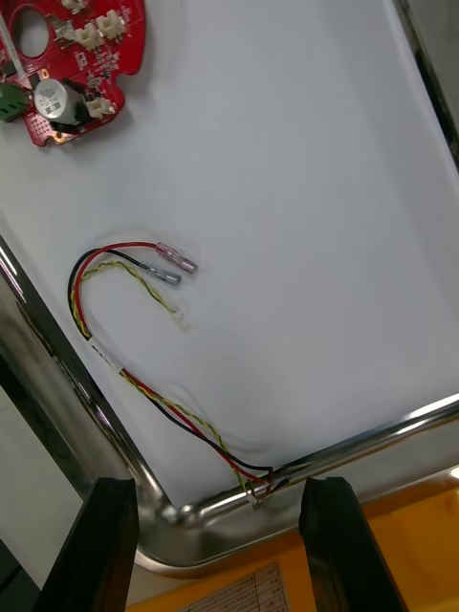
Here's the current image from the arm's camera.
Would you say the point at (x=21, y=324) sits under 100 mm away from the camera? no
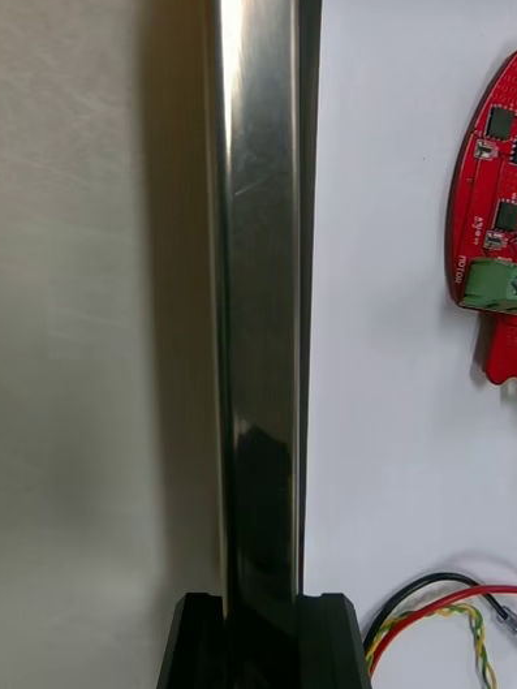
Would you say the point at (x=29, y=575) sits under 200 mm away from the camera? yes
